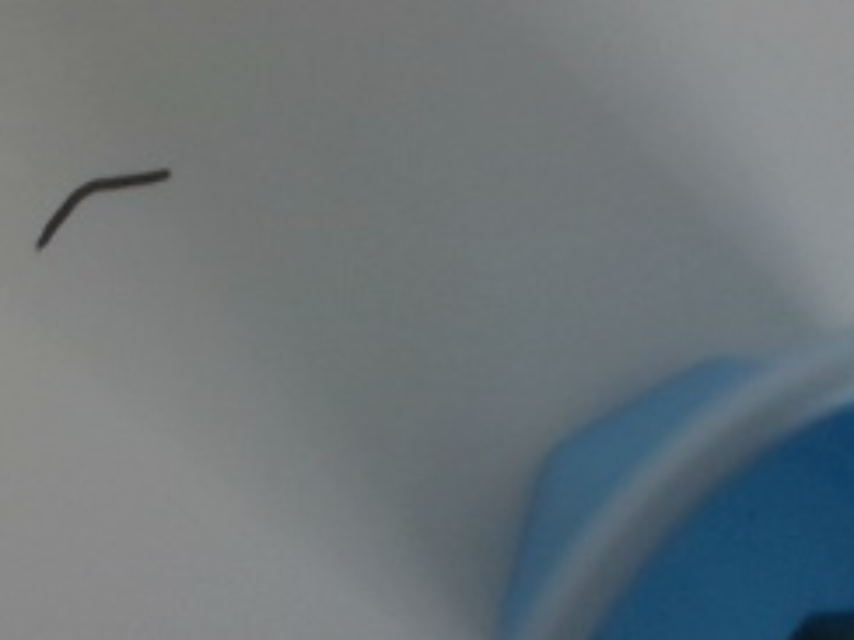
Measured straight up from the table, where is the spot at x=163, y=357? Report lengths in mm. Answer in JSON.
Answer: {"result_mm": 0}
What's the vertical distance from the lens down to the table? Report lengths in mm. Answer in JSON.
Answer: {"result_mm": 167}
